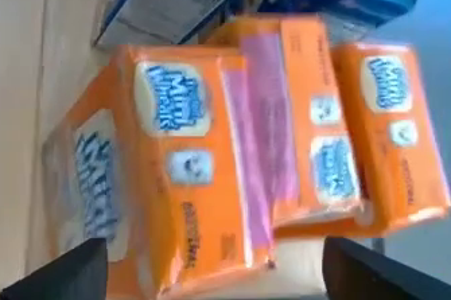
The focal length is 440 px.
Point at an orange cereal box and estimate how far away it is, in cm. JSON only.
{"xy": [307, 163], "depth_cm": 14.0}
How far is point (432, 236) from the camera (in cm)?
198.3
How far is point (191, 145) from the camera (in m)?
0.121
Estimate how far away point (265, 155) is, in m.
0.135
